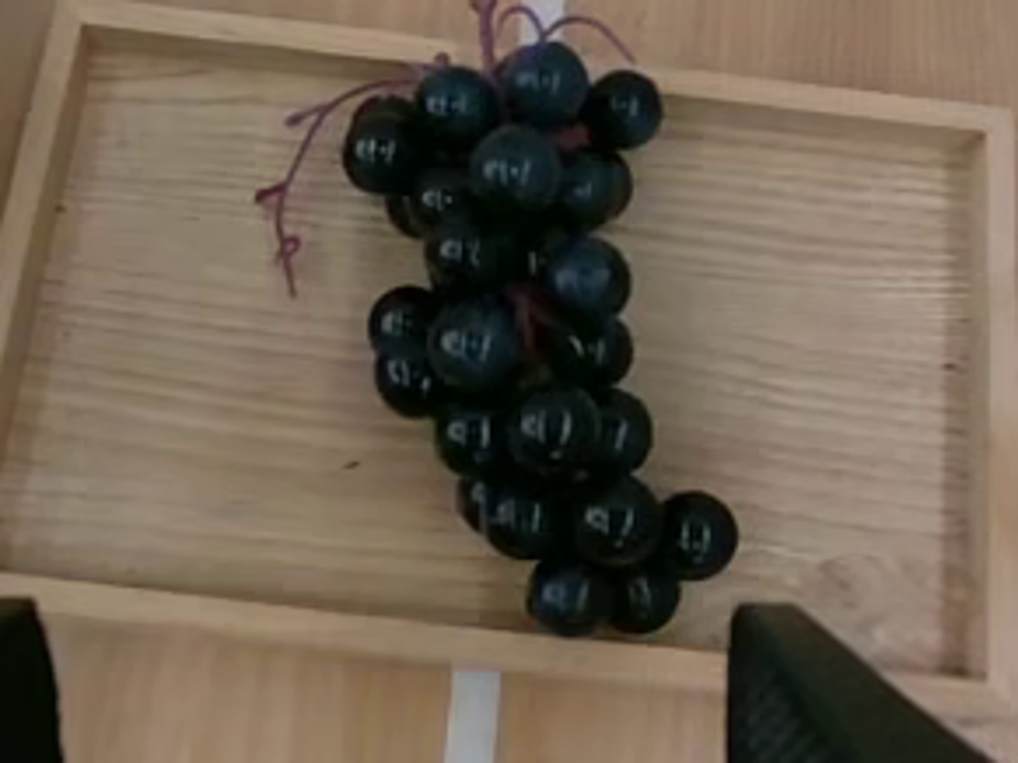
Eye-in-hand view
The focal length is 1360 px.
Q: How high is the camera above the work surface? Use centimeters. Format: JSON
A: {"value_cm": 35.0}
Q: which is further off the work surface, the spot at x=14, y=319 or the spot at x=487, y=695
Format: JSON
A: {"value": "spot at x=14, y=319"}
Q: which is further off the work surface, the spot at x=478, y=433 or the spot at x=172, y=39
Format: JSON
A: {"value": "spot at x=478, y=433"}
